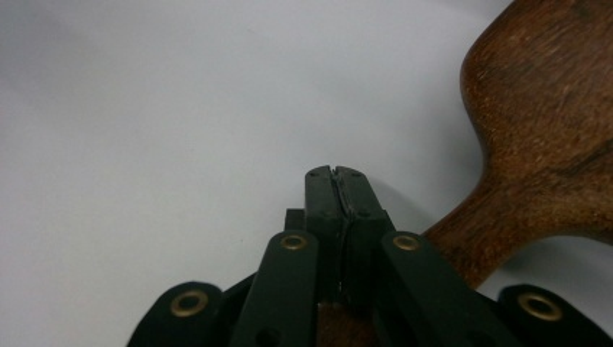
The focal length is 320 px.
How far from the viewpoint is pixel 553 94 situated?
0.230 feet

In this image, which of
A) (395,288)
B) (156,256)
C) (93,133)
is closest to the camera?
(395,288)

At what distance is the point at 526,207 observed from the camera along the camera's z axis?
0.071 m

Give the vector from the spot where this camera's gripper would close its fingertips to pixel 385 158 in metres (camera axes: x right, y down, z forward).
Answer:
(0.021, -0.012, 0.006)

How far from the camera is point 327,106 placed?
13.2cm

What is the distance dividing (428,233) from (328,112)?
68mm

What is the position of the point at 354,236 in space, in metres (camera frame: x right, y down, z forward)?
(0.012, 0.015, 0.075)

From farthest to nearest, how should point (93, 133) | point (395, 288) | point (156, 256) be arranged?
1. point (93, 133)
2. point (156, 256)
3. point (395, 288)

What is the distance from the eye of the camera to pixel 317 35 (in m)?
0.147

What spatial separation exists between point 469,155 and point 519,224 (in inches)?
1.82

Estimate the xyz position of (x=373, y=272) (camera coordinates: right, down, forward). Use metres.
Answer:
(0.016, 0.024, 0.076)

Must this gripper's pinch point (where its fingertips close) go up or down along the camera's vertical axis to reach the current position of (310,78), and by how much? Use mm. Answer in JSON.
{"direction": "up", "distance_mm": 48}

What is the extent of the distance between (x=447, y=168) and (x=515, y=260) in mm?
39

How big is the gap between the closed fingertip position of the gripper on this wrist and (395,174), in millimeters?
25

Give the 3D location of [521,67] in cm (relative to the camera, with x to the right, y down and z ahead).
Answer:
(5.0, -2.5, 7.2)

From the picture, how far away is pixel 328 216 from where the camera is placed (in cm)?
7.7

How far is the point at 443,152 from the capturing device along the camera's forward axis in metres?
0.115

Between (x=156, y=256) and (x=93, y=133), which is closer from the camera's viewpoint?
(x=156, y=256)

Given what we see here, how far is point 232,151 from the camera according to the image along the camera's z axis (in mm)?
134

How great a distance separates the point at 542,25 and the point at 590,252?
70 mm

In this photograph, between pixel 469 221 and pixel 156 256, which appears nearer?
pixel 469 221

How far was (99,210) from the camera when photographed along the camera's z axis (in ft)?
0.451

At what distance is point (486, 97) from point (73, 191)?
0.552ft

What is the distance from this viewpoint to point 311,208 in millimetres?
79

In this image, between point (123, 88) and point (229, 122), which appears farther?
point (123, 88)

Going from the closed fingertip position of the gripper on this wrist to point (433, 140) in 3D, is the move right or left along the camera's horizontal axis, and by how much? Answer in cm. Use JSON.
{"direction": "right", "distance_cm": 3.9}

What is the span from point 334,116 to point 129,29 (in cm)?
13.5
